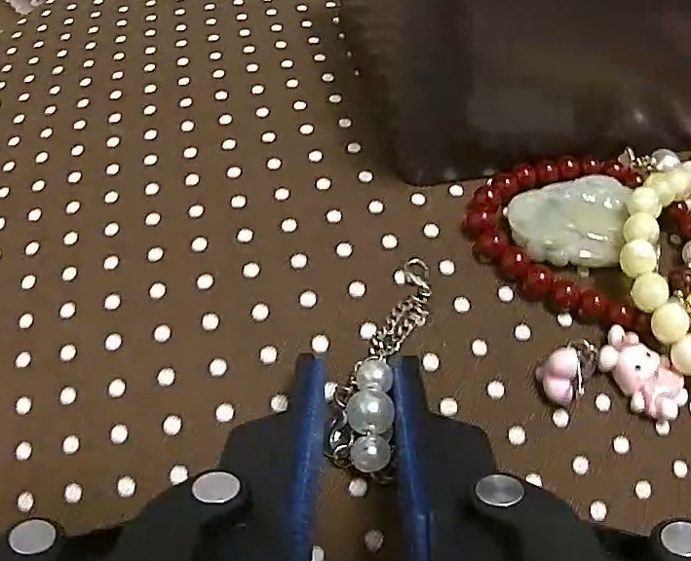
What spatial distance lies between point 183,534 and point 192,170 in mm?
117

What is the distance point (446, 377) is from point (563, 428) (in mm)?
29

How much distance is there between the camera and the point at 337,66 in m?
0.196

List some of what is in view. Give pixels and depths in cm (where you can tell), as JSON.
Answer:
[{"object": "open grey box", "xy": [551, 84], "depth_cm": 14.6}, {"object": "short pearl chain", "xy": [370, 405]}, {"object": "brown dotted tablecloth", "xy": [63, 259], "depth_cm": 14.7}]

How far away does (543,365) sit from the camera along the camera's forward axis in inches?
5.13

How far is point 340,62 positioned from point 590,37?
9.1 centimetres

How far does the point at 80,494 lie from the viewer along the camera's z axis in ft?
0.369

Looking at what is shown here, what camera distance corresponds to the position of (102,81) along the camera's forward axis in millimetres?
189

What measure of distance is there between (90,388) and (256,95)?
0.107m

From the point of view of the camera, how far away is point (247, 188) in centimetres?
16.3

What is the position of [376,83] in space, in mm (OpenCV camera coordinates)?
(9, -58, 170)

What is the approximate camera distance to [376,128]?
0.586 feet

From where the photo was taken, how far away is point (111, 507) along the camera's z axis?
0.365 ft

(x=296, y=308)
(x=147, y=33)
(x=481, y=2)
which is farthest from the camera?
(x=147, y=33)

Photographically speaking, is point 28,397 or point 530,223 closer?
point 28,397

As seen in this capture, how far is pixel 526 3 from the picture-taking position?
12.3cm

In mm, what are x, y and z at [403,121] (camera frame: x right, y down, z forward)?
(15, -42, 154)

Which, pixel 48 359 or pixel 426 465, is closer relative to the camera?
pixel 426 465
